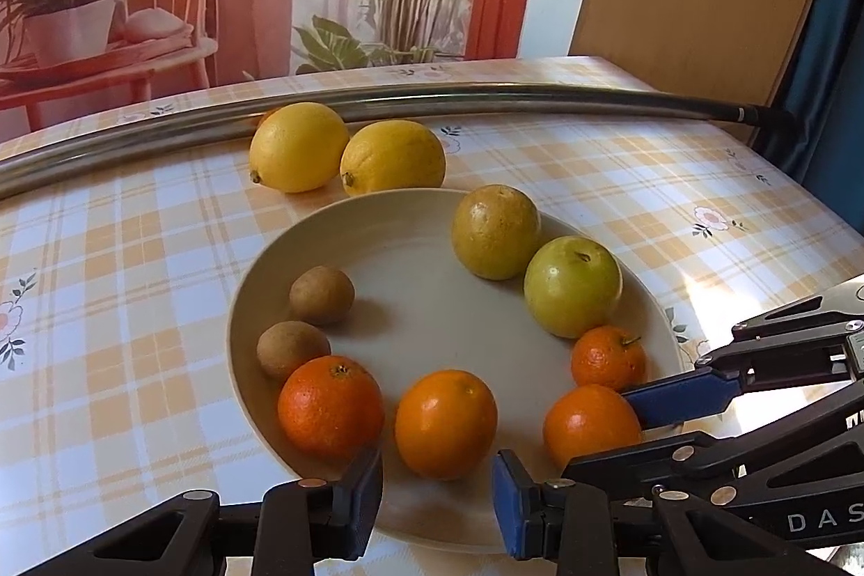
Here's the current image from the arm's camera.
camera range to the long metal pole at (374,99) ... 36.9 cm.
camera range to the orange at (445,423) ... 16.5 cm.
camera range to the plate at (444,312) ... 24.9 cm.
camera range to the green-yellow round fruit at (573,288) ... 22.4 cm.
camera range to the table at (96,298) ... 23.0 cm.
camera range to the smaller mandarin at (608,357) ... 21.0 cm.
